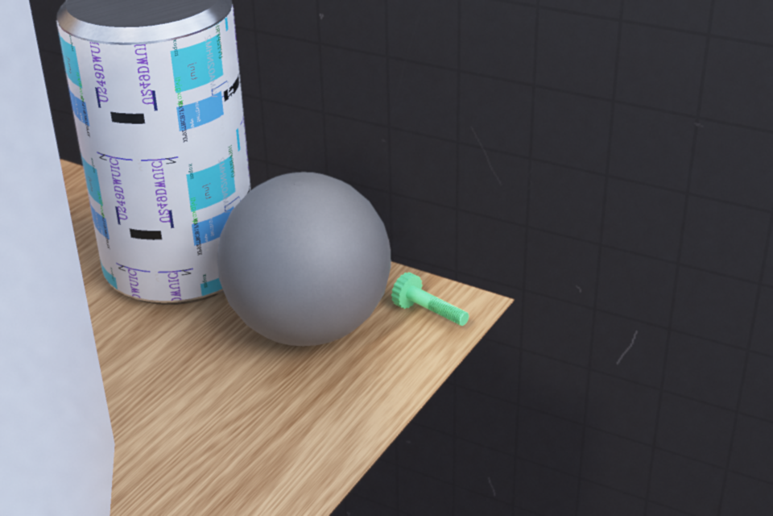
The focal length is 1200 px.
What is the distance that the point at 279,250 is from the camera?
1.418ft

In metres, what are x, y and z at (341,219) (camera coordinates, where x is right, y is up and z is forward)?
(-0.017, 0.014, 0.439)

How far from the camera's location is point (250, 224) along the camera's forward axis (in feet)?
1.442

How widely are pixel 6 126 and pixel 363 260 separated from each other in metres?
0.175

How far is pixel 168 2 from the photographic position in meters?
0.451

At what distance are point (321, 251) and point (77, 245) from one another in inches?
6.18

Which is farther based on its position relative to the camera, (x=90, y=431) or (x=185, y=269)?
(x=185, y=269)

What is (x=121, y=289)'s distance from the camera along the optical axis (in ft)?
1.635

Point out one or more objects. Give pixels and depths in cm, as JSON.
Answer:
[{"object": "can", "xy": [157, 138], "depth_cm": 45.2}]

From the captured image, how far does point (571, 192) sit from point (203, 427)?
0.892 feet

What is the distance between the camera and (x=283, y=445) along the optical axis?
42.6cm

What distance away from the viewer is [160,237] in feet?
1.562

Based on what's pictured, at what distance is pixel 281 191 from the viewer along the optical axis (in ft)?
1.456

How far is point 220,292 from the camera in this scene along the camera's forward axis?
19.74 inches

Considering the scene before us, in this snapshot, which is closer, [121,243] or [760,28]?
[121,243]

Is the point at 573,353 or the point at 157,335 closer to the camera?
the point at 157,335

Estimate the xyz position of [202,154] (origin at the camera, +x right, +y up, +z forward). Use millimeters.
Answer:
(-71, 40, 463)

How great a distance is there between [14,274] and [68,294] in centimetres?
7.7
